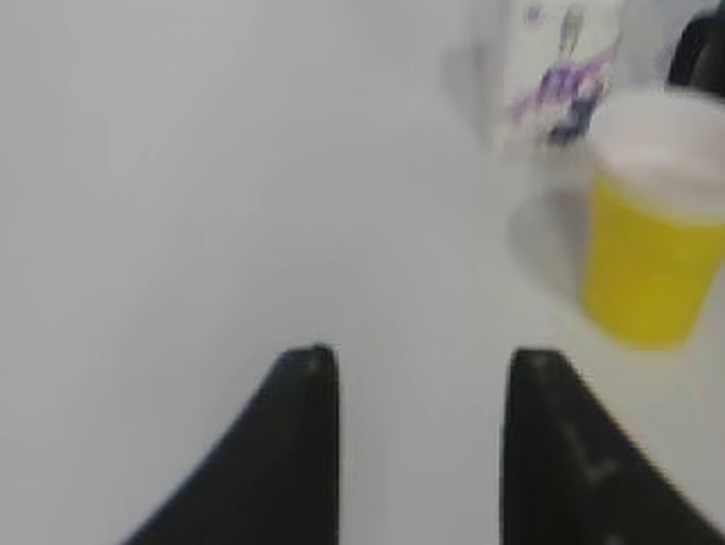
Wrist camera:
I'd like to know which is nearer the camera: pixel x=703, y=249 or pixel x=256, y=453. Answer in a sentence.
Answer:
Between pixel x=703, y=249 and pixel x=256, y=453, the one that comes first in depth is pixel x=256, y=453.
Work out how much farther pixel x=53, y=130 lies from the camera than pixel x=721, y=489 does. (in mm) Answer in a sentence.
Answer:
In this image, pixel x=53, y=130 is behind pixel x=721, y=489 by roughly 129 mm.
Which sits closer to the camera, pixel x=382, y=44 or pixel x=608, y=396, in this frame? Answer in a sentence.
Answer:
In this photo, of pixel x=382, y=44 and pixel x=608, y=396, the one closer to the camera is pixel x=608, y=396.
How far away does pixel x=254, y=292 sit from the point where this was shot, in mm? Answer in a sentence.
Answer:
From the lens, pixel x=254, y=292 is about 466 mm away.
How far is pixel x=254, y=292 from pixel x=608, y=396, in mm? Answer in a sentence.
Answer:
Between pixel x=254, y=292 and pixel x=608, y=396, the distance is 148 mm.
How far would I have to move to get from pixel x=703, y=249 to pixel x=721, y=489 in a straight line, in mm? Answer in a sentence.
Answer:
distance from pixel x=703, y=249 to pixel x=721, y=489 is roughly 85 mm
